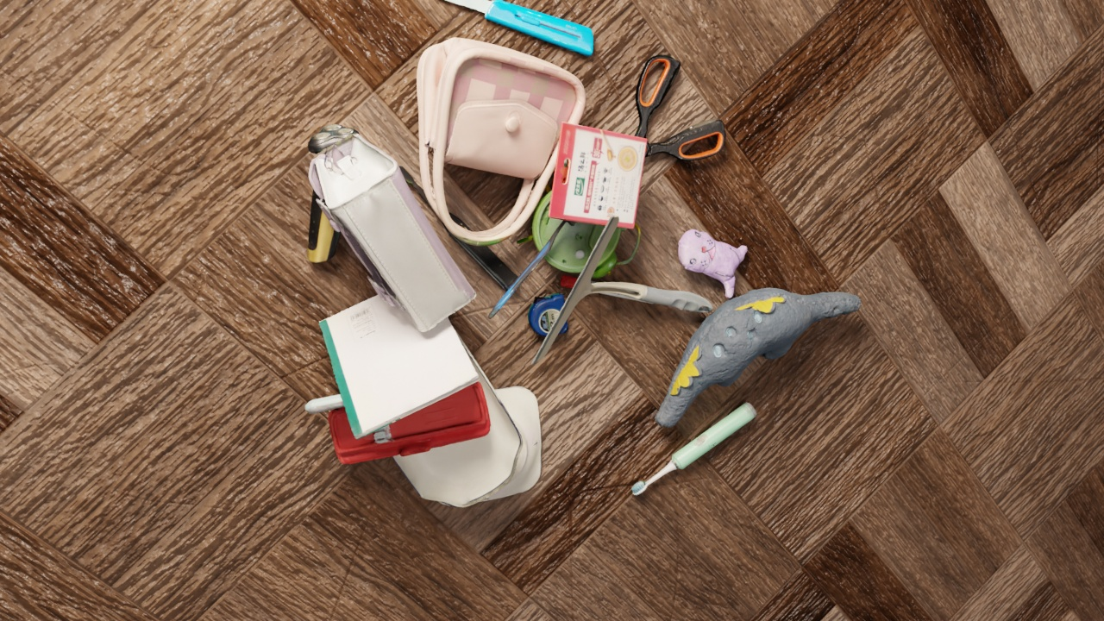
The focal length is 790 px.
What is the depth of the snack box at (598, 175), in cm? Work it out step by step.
Edges: (604, 130), (589, 223)
Actual size across the line of sight: about 11.6 cm
Size in pixels = sqrt((604 - 589)^2 + (223 - 130)^2) = 94 px
Depth = focal length * actual size / size in pixels = 790 * 11.6 / 94 = 97.5 cm
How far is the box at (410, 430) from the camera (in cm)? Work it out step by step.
Edges: (332, 438), (488, 410)
Actual size across the line of sight: about 19.2 cm
Size in pixels = sqrt((488 - 332)^2 + (438 - 410)^2) = 158 px
Depth = focal length * actual size / size in pixels = 790 * 19.2 / 158 = 96.0 cm
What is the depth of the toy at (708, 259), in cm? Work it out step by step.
Edges: (679, 238), (743, 260)
Actual size across the line of sight: about 9.5 cm
Size in pixels = sqrt((743 - 679)^2 + (260 - 238)^2) = 68 px
Depth = focal length * actual size / size in pixels = 790 * 9.5 / 68 = 110.4 cm
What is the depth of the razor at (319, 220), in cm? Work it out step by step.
Edges: (335, 124), (312, 263)
Actual size across the line of sight: about 17.0 cm
Size in pixels = sqrt((335 - 312)^2 + (263 - 124)^2) = 141 px
Depth = focal length * actual size / size in pixels = 790 * 17.0 / 141 = 95.2 cm
